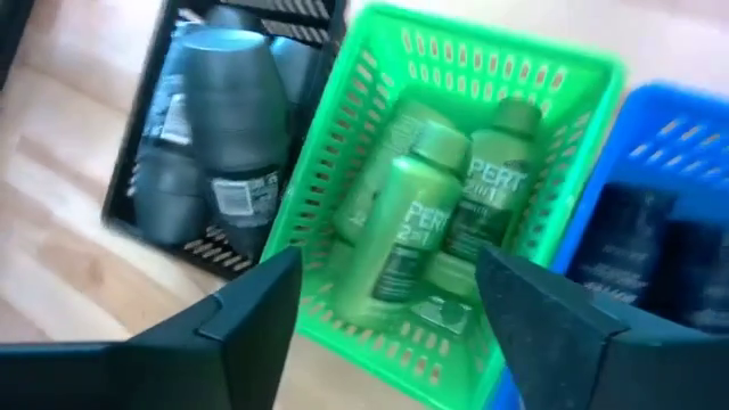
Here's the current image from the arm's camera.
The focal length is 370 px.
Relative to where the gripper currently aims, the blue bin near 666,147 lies 118 mm right and 24 mm up.
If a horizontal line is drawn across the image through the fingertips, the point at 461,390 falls below it.
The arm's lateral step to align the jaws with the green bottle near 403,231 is 7 mm right.
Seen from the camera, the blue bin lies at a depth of 156 mm.
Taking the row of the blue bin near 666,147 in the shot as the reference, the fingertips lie below it.
